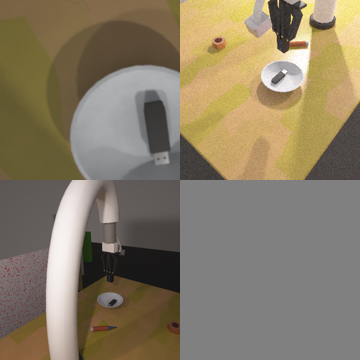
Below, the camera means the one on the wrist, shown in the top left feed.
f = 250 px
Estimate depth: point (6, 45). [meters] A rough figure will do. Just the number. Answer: 0.21
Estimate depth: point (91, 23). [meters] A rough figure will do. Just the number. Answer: 0.20
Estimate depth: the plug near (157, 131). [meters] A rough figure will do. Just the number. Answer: 0.19
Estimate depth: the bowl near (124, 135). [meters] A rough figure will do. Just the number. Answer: 0.21
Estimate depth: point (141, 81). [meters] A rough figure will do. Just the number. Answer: 0.19
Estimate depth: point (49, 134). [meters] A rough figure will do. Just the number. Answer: 0.22
